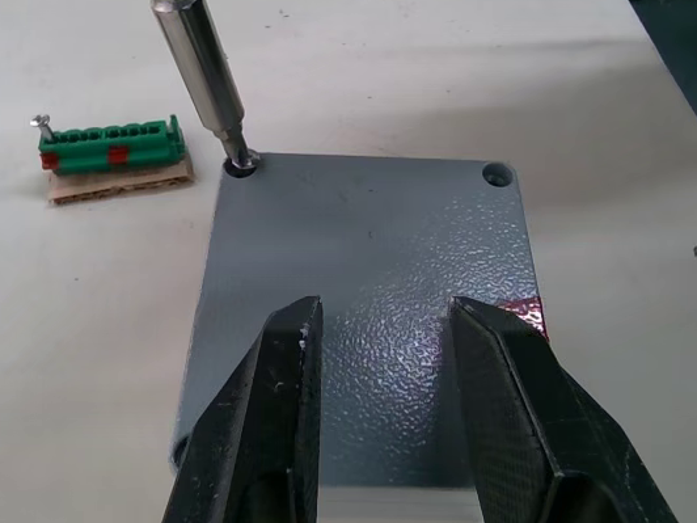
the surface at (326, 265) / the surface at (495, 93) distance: 0.16 m
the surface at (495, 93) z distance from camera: 0.23 m
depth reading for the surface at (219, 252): 0.11 m
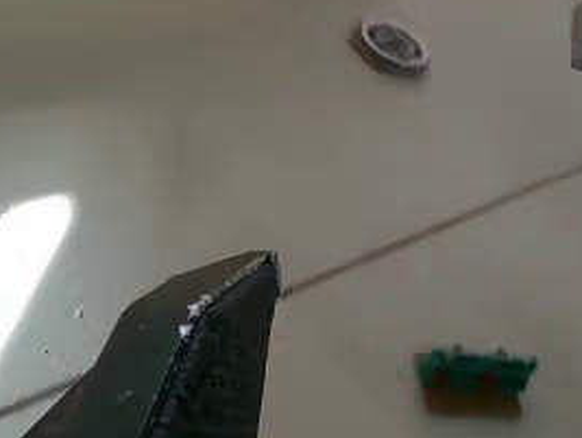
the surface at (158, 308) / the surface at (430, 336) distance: 0.29 m
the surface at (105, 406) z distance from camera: 0.07 m
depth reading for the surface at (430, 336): 0.36 m
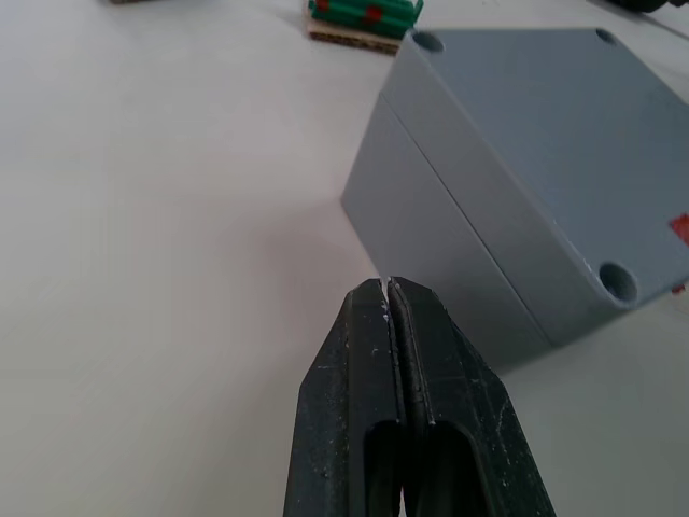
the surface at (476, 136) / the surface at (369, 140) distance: 0.04 m
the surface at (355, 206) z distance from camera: 0.13 m
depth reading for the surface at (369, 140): 0.11 m
